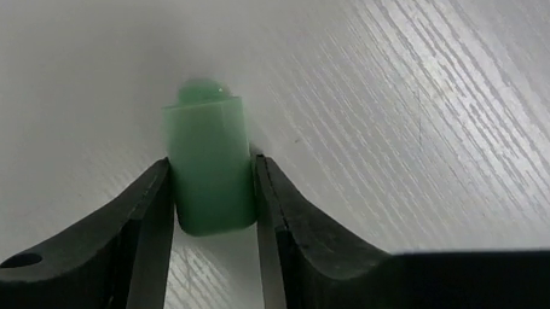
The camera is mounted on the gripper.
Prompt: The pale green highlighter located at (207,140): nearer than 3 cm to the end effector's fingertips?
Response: Yes

